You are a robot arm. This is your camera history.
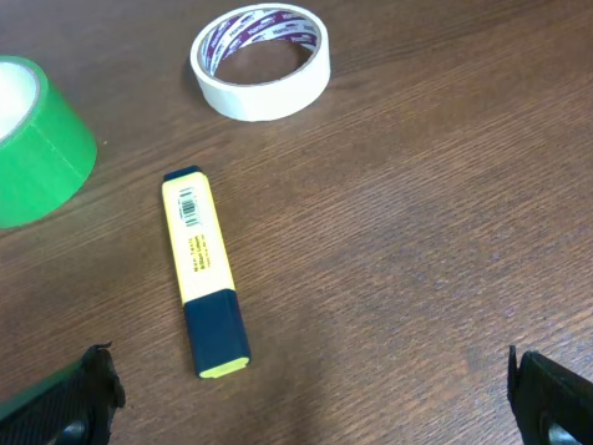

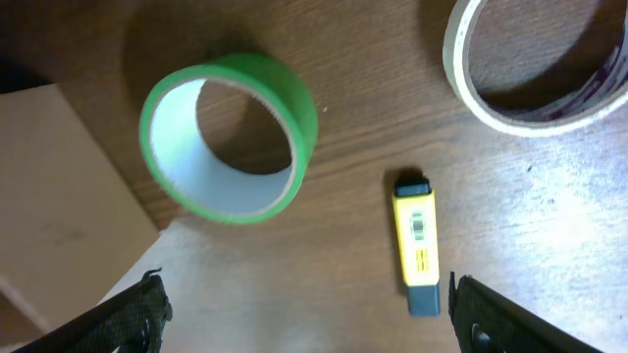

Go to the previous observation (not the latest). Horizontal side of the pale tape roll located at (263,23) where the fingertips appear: right
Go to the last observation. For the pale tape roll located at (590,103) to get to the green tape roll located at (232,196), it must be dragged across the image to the left.
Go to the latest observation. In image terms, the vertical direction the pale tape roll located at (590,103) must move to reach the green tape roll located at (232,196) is down.
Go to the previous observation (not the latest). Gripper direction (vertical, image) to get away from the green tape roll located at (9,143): down.
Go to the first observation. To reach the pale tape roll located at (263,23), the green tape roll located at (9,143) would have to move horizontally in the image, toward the right.
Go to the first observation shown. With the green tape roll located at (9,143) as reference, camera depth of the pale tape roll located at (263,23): farther.
